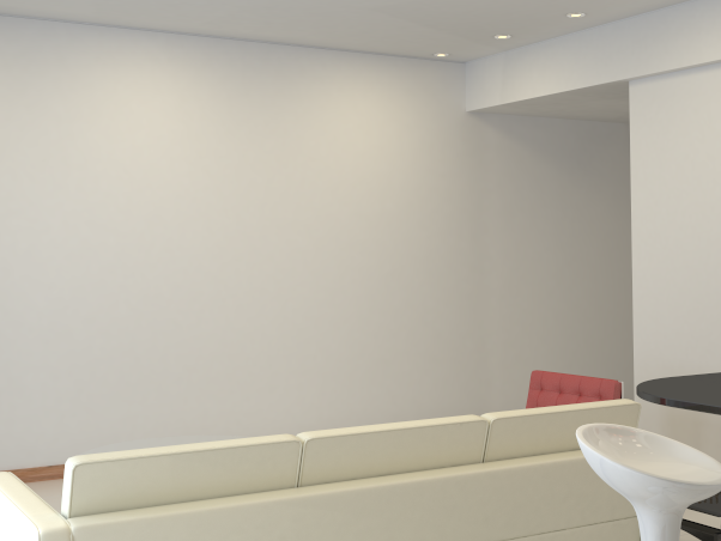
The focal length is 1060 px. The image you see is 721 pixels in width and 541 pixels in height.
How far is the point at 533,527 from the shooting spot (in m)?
4.16

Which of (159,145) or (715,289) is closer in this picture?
(715,289)

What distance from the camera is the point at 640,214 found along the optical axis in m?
7.41

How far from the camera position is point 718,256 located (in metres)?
6.80

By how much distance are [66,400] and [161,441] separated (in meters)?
1.24

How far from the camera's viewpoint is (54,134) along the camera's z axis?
7.43 metres

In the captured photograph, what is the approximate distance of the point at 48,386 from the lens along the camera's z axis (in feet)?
24.5

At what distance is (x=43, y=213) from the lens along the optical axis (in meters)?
7.41

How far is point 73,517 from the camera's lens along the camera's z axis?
11.0 feet

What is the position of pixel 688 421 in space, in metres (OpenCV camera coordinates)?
(2.18, 1.01, 7.07)

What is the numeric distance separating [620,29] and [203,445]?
200 inches

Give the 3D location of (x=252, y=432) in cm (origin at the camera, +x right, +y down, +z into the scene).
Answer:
(-82, 123, 819)

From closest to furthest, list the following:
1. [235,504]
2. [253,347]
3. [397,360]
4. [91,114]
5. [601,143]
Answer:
1. [235,504]
2. [91,114]
3. [253,347]
4. [397,360]
5. [601,143]

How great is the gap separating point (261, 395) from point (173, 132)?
2.11 metres

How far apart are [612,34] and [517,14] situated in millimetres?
753

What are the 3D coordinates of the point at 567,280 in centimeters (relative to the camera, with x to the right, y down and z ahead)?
(189, 9, 968)

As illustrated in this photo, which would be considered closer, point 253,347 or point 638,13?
point 638,13

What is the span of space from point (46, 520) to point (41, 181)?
449 cm

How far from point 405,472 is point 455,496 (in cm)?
21

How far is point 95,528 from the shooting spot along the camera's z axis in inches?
130

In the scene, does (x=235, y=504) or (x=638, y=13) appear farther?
(x=638, y=13)

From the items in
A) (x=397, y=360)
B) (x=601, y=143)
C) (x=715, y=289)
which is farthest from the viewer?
(x=601, y=143)

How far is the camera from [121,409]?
7702 millimetres
